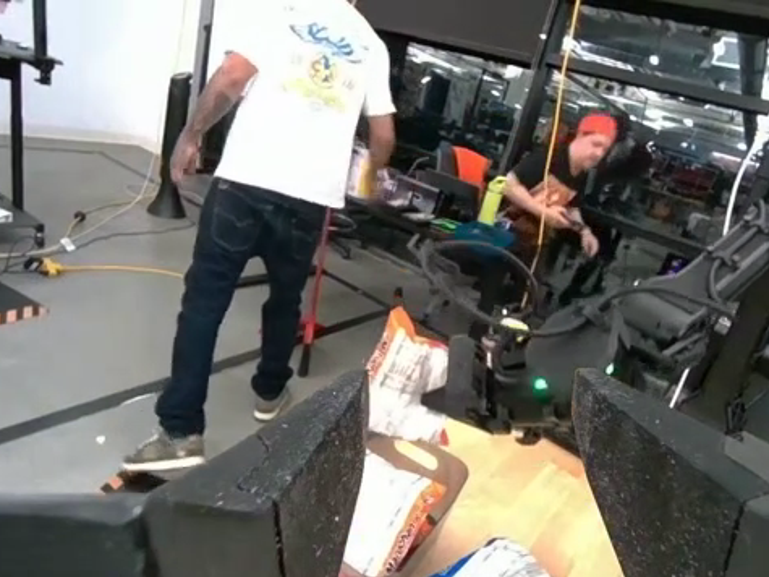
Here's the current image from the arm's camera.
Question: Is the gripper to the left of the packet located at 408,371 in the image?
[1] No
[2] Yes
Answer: 1

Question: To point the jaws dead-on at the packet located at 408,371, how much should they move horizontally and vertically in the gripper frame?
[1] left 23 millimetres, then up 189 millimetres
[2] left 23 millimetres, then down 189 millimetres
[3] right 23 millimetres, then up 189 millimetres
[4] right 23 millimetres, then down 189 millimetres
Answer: 2

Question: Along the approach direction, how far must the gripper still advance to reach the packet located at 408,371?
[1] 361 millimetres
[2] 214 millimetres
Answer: 1

